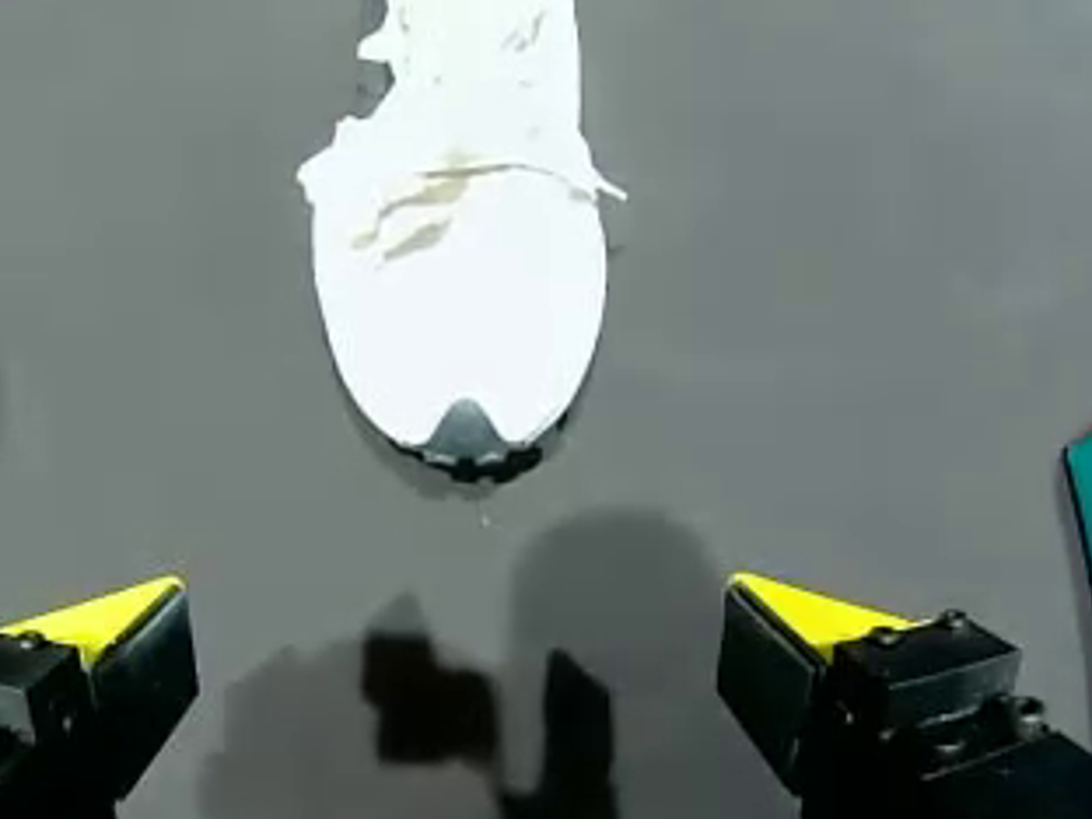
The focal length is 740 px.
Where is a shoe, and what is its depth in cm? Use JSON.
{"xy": [453, 201], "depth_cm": 23.6}
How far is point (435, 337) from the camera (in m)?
0.231
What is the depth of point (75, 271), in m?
0.303
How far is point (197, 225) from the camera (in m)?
0.310
